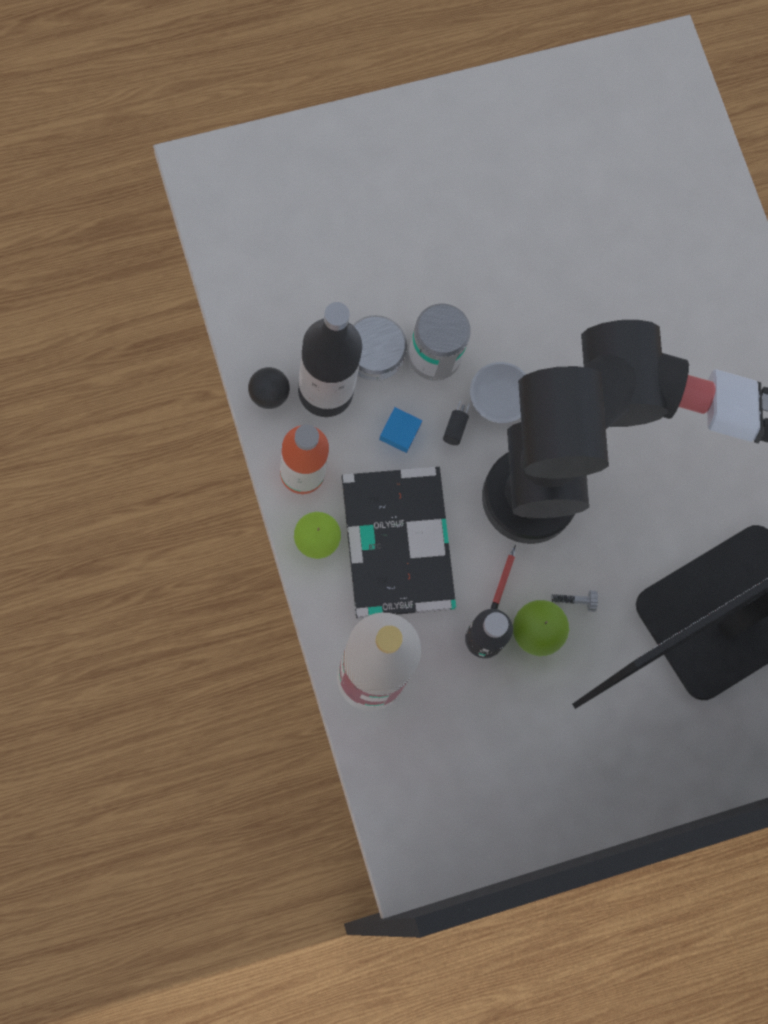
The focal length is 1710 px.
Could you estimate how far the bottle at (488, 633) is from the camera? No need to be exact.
Around 2.2 m.

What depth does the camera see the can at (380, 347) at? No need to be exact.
2.3 m from the camera.

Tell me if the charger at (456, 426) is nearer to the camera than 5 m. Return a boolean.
true

